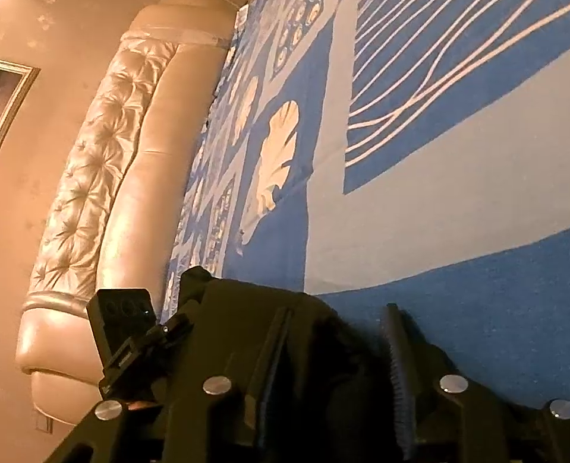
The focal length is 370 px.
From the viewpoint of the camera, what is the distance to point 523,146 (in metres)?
0.082

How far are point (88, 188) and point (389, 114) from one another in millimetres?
1439

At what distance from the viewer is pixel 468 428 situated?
57 mm

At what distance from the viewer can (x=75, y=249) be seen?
4.060 feet

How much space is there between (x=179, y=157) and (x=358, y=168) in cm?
131.6

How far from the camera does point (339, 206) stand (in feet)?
0.592

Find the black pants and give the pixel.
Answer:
(321, 374)

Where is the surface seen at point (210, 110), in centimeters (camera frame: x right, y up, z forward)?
(-30.9, 48.3, 140.3)

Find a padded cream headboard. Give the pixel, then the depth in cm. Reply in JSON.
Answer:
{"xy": [101, 196], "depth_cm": 131.2}

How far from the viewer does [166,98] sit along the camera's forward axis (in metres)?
1.445

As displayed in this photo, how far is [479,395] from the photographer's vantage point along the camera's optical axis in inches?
2.58

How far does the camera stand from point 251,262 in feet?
1.015

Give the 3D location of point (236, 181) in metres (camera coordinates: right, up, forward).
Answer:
(-0.065, 0.067, 0.486)

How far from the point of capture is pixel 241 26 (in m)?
1.441

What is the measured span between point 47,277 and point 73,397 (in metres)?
0.458

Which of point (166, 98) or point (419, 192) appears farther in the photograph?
point (166, 98)

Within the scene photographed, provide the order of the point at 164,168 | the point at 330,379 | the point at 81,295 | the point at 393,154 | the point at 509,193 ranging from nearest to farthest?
the point at 509,193, the point at 330,379, the point at 393,154, the point at 81,295, the point at 164,168

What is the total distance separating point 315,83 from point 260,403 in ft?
0.827

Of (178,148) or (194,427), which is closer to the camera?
(194,427)
